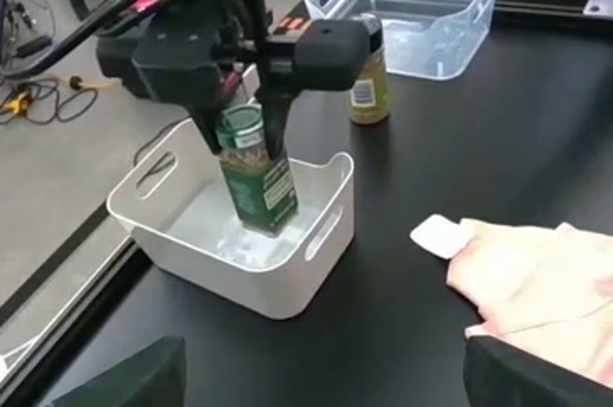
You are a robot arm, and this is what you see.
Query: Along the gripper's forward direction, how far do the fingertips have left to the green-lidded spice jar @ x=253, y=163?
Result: About 13.0 inches along the axis.
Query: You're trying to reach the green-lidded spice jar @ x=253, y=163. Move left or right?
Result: I'm going with left.
